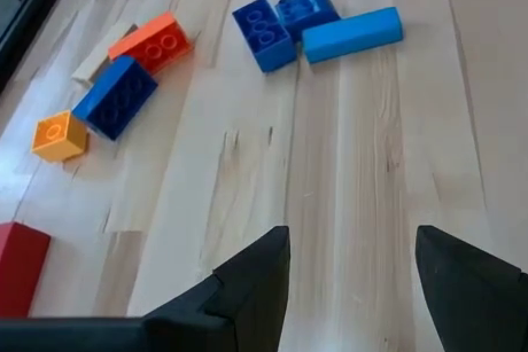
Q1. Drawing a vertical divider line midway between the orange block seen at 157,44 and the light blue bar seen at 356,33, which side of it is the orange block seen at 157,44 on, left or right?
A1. left

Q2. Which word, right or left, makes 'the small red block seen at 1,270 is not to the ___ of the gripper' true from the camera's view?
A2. right

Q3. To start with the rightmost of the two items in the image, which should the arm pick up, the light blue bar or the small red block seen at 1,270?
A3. the light blue bar

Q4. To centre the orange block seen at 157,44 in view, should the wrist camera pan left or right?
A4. left

